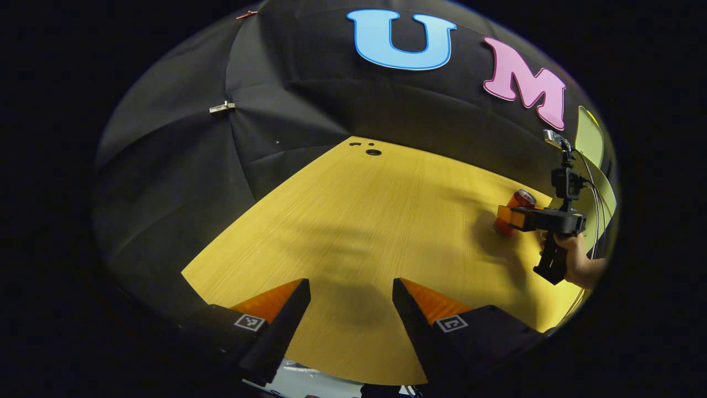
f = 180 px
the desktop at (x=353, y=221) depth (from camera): 0.341 meters
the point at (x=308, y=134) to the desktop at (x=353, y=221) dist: 0.531 meters
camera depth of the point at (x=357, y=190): 0.428 meters
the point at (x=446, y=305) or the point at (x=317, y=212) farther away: the point at (x=317, y=212)
